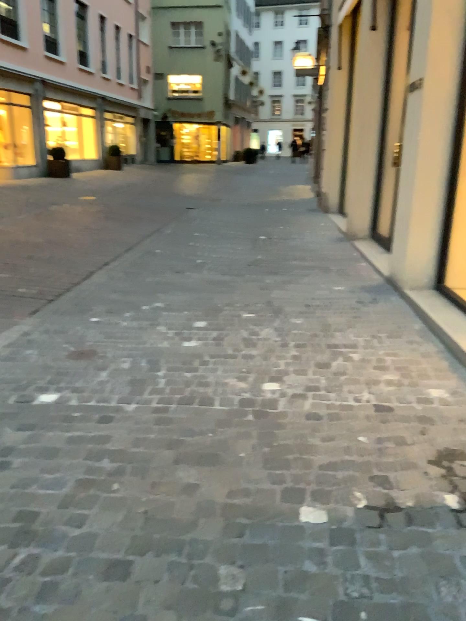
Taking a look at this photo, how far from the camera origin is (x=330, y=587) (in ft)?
5.03

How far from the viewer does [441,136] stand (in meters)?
4.01

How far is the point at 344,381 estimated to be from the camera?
2.89 meters

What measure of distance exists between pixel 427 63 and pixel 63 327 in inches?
133

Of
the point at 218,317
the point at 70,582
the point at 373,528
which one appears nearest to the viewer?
the point at 70,582

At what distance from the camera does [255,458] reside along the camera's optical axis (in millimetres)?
2182

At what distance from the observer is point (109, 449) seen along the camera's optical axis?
7.41ft

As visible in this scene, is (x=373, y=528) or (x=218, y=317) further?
(x=218, y=317)

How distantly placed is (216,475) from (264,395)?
74 centimetres

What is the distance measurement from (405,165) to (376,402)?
2.43m

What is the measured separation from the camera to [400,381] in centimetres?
287

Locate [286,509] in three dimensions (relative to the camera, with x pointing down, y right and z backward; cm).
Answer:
(74, 20, -186)

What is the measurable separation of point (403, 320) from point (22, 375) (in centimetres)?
264

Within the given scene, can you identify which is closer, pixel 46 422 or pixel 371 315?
pixel 46 422

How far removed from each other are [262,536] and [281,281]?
11.2 feet

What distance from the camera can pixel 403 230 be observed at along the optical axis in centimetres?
432

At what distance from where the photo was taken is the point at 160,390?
279 cm

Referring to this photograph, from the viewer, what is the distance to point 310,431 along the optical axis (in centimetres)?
239

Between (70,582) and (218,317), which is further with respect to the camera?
(218,317)

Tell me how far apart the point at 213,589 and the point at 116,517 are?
1.56 feet

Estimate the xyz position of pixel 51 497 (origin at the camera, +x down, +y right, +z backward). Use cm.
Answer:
(73, -68, -196)

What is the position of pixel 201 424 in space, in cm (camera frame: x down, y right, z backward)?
(57, -14, -245)

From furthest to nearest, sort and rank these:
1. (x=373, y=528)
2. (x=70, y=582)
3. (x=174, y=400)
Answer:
(x=174, y=400) > (x=373, y=528) > (x=70, y=582)
